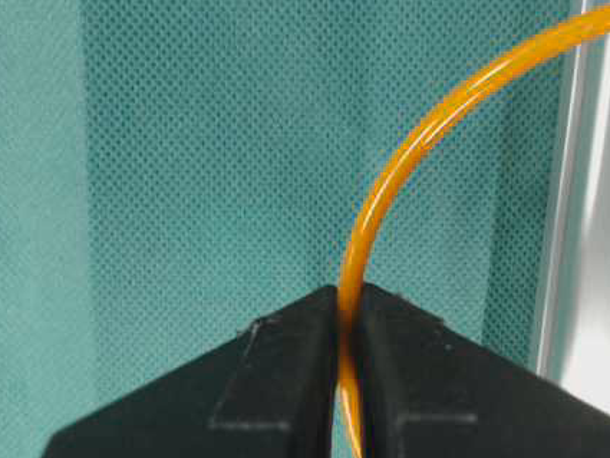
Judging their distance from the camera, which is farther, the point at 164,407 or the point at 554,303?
the point at 554,303

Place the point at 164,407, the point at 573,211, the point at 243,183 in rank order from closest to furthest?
the point at 164,407 → the point at 573,211 → the point at 243,183

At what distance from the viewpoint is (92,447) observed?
83 mm

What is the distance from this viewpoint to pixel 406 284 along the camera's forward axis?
7.51 inches

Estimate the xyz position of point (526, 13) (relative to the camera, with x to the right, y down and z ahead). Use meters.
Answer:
(0.041, -0.040, 0.174)

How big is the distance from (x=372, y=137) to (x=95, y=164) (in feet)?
0.18

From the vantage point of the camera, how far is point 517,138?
0.18 m

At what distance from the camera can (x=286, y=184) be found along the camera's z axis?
187 mm

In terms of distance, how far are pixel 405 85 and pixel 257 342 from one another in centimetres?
8.0

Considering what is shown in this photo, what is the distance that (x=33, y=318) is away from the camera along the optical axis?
200 millimetres

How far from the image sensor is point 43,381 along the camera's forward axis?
20.4cm

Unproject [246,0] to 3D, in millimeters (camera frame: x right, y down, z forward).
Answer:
(-11, -42, 177)

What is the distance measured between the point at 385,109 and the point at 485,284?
42mm

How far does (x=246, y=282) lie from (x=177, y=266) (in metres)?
0.01

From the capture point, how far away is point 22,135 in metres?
0.19

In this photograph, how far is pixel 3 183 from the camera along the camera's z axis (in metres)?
0.19

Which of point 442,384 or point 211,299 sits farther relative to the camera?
point 211,299
